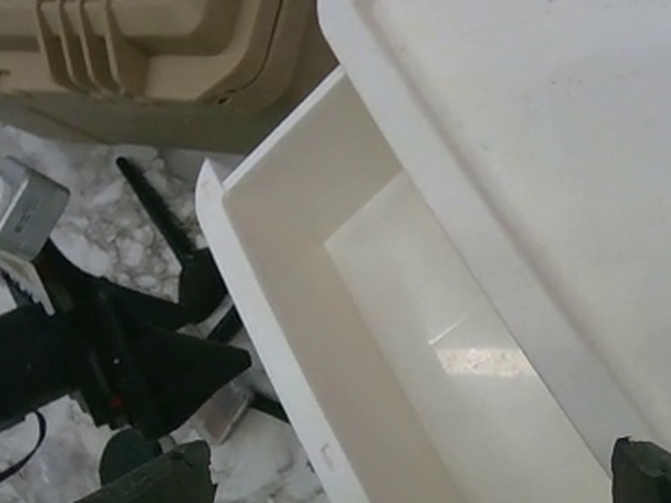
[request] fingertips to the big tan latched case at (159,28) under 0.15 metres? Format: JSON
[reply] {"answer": false}
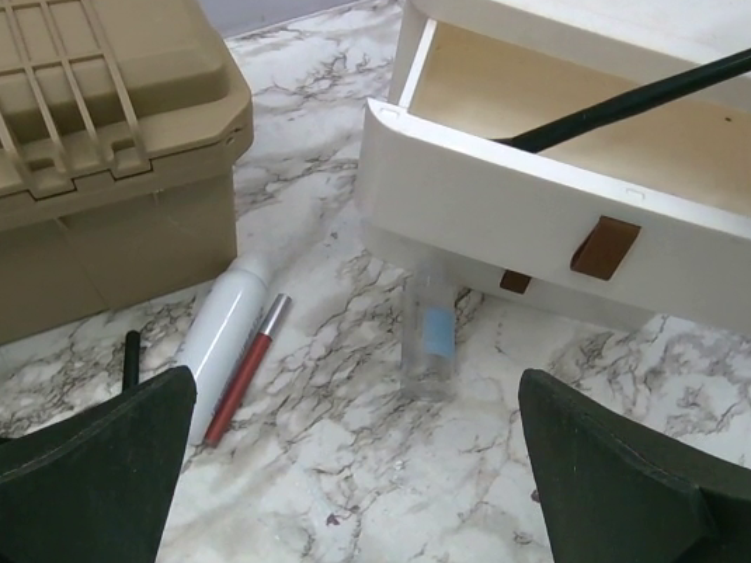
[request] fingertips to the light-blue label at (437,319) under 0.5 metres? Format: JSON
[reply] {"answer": true}
